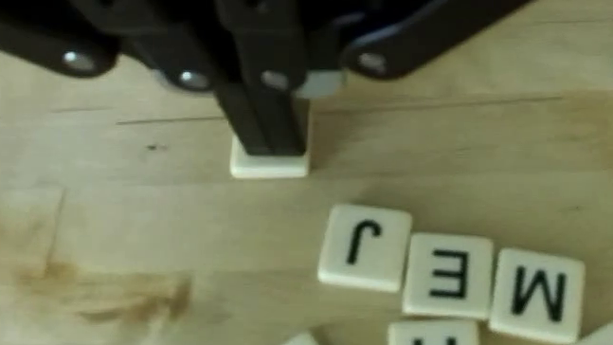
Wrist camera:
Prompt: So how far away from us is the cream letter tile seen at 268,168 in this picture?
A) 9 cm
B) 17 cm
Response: B) 17 cm

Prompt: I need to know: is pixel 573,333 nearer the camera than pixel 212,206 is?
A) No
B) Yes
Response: B) Yes

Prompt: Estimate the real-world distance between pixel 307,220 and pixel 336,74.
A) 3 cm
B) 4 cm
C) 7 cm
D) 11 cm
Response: B) 4 cm

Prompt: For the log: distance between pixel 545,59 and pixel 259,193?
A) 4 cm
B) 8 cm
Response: B) 8 cm

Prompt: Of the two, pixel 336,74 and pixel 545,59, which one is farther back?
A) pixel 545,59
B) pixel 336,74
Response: A) pixel 545,59

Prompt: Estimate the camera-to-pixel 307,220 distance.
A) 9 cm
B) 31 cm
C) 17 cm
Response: C) 17 cm

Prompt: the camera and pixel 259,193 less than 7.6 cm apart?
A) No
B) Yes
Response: A) No

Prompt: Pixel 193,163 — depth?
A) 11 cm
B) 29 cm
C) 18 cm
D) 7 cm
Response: C) 18 cm

